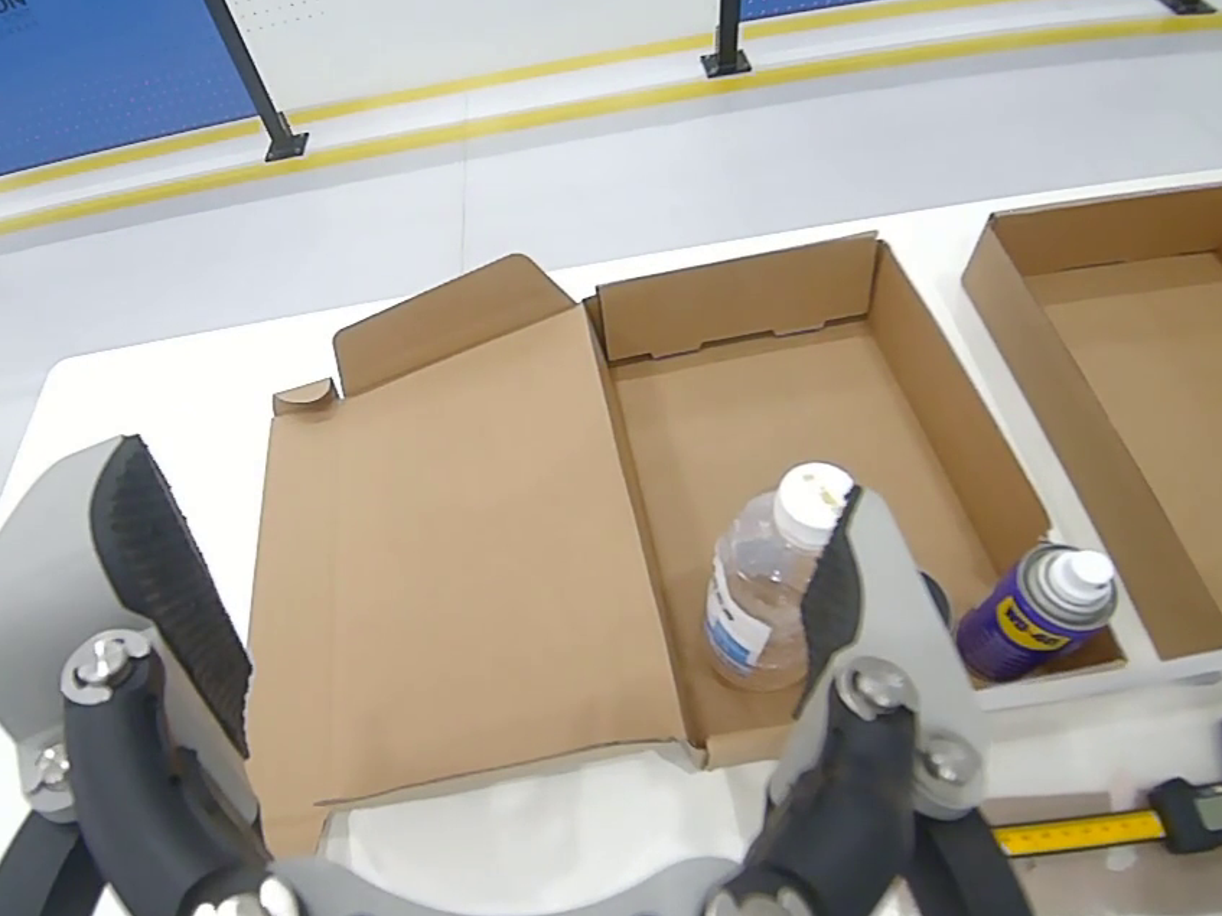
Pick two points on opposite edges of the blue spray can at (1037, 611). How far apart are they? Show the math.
Real size: about 4.6 cm
Opposite edges: (1005, 576), (1072, 651)
Size in the image = sqrt((1072 - 1005)^2 + (651 - 576)^2) = 101 px
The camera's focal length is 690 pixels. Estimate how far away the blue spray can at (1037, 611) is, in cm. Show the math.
Distance from the camera = focal length * real size / size in the image = 690 * 4.6 / 101 = 31.4 cm
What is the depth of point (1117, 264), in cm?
51.7
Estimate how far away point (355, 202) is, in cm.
210.6
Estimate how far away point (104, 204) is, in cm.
232.1
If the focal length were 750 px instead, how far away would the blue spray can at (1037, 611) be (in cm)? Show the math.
Distance from the camera = focal length * real size / size in the image = 750 * 4.6 / 101 = 34.2 cm
